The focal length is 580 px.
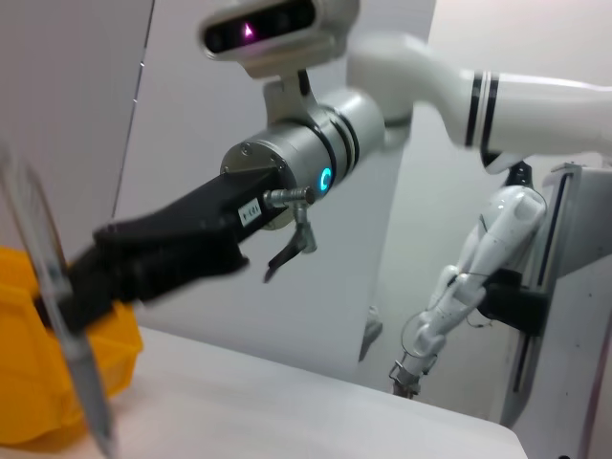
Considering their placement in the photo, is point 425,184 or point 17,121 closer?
point 17,121

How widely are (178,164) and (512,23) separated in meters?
1.882

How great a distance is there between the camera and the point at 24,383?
411mm

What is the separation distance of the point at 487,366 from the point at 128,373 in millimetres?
2077

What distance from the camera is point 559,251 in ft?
6.235

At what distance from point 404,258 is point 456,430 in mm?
1705

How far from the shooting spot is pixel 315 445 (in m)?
0.546

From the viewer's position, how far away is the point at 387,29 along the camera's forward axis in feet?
2.654

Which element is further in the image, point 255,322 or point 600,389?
point 600,389

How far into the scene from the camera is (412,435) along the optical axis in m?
0.624

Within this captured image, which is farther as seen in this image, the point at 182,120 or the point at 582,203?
the point at 582,203

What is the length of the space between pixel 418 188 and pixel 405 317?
52.2cm

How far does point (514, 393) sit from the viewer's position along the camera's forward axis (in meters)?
2.000

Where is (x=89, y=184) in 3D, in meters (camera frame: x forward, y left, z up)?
(0.794, 0.284, 0.065)

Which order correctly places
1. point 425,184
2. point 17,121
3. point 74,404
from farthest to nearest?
1. point 425,184
2. point 17,121
3. point 74,404

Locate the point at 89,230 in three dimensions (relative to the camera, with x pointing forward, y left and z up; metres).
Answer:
(0.816, 0.292, 0.002)

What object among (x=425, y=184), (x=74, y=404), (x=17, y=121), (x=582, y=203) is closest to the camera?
(x=74, y=404)

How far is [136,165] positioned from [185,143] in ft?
0.261

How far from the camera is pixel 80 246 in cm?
80.4

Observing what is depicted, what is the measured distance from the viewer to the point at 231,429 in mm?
542

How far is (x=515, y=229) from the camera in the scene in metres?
1.886

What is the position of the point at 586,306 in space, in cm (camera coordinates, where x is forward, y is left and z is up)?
(187.7, -91.5, -23.8)

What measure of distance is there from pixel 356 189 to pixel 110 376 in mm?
445
